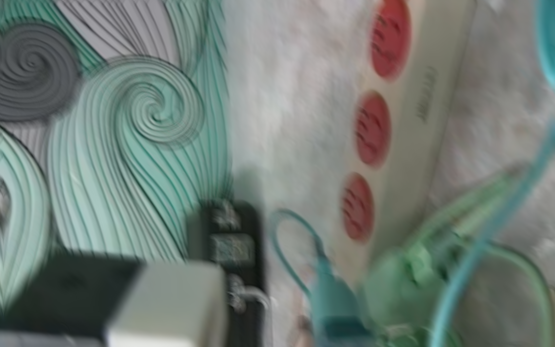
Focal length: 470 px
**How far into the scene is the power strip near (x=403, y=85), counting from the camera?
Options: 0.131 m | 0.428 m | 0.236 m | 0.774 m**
0.236 m

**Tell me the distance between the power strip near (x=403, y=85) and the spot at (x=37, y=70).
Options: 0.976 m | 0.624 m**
0.624 m

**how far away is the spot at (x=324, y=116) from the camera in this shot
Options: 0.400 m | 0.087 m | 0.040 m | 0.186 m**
0.400 m

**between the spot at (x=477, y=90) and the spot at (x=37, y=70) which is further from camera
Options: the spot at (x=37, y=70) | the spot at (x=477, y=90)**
the spot at (x=37, y=70)

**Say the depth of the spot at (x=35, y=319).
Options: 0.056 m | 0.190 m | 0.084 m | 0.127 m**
0.127 m

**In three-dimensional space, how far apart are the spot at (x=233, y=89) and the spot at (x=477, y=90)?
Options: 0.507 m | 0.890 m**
0.507 m

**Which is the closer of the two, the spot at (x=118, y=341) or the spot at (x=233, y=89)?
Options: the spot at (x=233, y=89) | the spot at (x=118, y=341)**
the spot at (x=118, y=341)

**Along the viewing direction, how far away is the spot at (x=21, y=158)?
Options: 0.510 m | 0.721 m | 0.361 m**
0.721 m

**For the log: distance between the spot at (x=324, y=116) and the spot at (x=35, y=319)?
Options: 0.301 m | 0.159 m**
0.301 m

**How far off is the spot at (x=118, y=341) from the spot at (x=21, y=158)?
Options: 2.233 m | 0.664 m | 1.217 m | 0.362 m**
0.664 m

